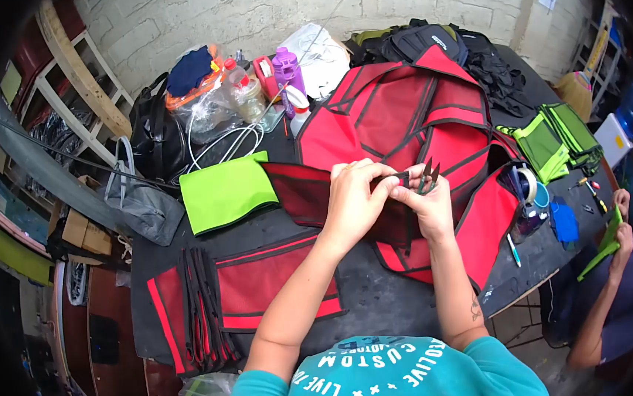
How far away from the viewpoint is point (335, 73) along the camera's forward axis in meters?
0.68

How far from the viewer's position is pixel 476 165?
14.54 inches

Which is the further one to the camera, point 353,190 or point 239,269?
point 239,269

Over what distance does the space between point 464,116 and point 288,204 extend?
433 millimetres

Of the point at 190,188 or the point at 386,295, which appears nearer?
the point at 386,295

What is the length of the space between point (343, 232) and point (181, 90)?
1.981 feet

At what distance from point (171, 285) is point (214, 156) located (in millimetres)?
420

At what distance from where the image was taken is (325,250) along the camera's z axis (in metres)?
0.26

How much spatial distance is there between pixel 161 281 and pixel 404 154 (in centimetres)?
66.0

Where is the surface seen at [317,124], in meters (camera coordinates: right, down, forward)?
(0.001, -0.176, 0.527)

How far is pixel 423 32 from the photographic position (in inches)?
20.13

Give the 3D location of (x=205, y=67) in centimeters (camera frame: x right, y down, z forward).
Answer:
(-32.4, -37.2, 52.1)

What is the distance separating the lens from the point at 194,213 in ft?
1.72

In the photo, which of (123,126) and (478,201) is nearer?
(478,201)

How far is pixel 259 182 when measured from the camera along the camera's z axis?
56.1 centimetres

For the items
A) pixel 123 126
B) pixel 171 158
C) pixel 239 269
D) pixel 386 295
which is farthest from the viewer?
pixel 123 126

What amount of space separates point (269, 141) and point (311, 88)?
0.753 ft

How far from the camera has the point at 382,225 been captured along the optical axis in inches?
17.73

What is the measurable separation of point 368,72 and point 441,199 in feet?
1.47

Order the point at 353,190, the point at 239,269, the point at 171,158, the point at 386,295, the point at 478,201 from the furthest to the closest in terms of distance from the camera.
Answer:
the point at 171,158 → the point at 239,269 → the point at 386,295 → the point at 478,201 → the point at 353,190

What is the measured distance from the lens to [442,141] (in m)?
0.46

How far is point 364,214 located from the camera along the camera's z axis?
0.843 ft

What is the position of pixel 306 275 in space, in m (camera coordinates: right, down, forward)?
(-0.013, 0.096, 0.272)
